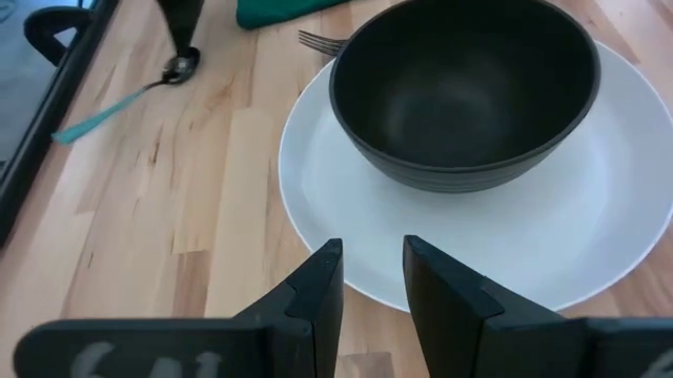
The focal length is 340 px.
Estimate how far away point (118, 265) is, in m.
0.283
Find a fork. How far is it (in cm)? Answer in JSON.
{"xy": [328, 46], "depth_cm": 35.9}
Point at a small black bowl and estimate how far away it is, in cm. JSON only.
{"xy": [466, 78], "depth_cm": 25.9}
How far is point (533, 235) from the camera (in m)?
0.218
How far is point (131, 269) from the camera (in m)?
0.278
